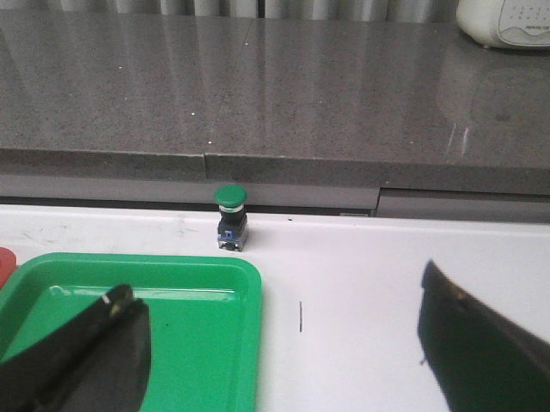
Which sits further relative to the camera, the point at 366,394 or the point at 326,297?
the point at 326,297

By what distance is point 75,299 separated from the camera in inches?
17.93

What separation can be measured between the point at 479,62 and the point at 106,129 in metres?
0.674

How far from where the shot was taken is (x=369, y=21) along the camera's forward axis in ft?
3.349

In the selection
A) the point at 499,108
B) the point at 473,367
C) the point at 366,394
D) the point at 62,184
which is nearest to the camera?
the point at 473,367

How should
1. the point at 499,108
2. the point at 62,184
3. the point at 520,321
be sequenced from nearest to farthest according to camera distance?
1. the point at 520,321
2. the point at 62,184
3. the point at 499,108

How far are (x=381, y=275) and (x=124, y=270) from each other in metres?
0.289

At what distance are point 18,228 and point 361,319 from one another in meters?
0.442

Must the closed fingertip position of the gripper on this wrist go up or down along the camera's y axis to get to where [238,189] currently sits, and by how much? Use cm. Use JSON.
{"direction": "up", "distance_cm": 4.0}

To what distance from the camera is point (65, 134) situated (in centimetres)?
55.8

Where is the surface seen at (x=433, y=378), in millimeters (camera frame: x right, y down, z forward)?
(148, 167, 392)

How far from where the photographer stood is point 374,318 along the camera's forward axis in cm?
44.4

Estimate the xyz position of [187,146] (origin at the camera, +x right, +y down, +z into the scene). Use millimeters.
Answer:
(-108, -63, 539)

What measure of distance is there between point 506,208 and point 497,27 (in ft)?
1.405

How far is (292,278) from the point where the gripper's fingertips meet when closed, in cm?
37.6

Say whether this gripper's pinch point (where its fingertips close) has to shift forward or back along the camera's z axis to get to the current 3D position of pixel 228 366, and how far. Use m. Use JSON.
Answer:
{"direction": "forward", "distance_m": 0.279}

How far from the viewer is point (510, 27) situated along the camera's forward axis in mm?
799

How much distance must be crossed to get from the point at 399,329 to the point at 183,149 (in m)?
0.325

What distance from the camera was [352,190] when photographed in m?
0.558

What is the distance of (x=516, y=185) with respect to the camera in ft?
1.726

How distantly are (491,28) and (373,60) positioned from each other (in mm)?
238

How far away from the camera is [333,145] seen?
0.546 meters

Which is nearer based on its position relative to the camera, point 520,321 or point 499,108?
point 520,321

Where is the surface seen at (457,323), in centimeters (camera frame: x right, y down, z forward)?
(4.1, 2.8, 9.4)

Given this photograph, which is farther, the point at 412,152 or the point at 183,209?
the point at 183,209

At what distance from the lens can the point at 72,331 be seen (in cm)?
8.7

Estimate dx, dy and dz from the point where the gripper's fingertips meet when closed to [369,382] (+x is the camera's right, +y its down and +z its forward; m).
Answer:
(0.086, 0.138, 0.272)
